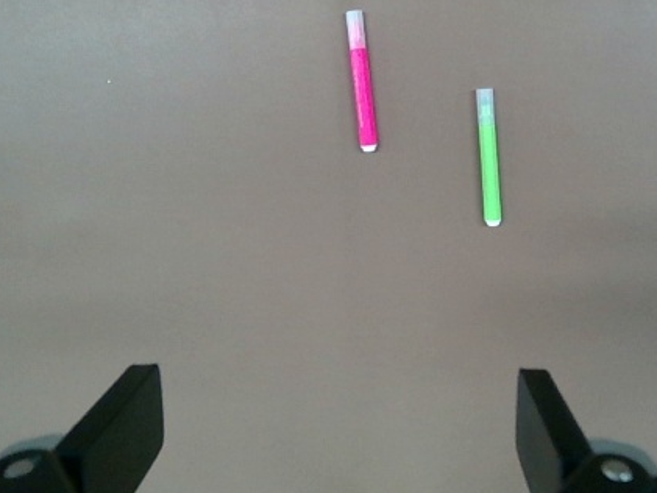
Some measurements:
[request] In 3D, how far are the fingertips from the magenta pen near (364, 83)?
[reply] about 0.433 metres
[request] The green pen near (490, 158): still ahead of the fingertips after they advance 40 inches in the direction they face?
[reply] nope
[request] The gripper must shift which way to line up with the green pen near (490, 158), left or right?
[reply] right
